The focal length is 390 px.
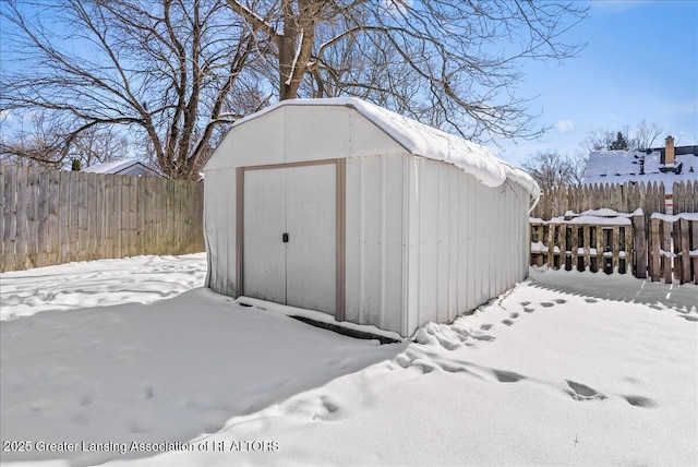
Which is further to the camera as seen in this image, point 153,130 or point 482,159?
point 153,130

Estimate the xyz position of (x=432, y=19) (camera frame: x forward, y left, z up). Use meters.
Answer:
(5.75, -1.22, 3.14)

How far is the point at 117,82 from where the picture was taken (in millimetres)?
10445

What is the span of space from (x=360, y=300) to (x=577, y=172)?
1322 inches

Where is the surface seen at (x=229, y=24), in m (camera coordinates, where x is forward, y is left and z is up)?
(8.63, 2.63, 4.59)

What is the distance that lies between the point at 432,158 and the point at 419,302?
1328 mm

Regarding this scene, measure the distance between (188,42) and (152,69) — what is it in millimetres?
1166

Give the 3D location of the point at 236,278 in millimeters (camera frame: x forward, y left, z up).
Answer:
(5008, 1440, -577)

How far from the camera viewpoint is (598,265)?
22.3 ft

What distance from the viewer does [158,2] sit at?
9.38 metres

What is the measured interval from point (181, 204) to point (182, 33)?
4.47m

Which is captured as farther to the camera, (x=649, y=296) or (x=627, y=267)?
(x=627, y=267)

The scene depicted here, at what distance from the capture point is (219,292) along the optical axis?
5289 mm

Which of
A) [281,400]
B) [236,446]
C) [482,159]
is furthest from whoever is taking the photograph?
[482,159]

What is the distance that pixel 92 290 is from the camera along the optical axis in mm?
5383

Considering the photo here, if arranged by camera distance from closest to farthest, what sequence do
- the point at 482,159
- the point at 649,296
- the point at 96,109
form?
the point at 482,159
the point at 649,296
the point at 96,109

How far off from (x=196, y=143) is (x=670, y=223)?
11218 mm

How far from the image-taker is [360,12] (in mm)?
6777

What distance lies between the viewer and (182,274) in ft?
21.8

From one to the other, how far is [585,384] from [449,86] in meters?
5.16

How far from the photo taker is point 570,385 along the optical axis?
2629 mm

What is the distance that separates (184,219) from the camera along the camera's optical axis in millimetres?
9164
